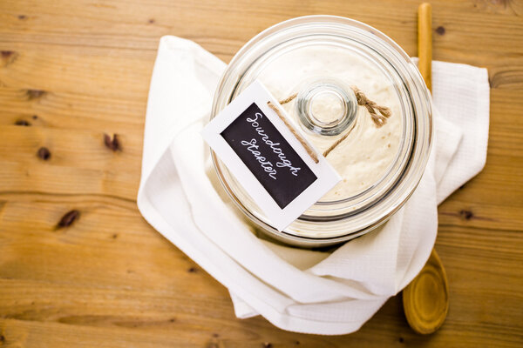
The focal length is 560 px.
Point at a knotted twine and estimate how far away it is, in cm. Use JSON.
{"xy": [361, 101], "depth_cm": 36.7}
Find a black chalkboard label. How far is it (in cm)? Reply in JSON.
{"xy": [268, 157], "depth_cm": 36.4}
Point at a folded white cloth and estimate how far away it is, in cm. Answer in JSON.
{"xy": [271, 264], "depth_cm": 48.1}
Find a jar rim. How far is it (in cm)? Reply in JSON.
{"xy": [410, 166], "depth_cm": 38.7}
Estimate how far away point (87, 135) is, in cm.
60.3
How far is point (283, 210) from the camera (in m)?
0.361
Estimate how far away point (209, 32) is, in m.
0.592
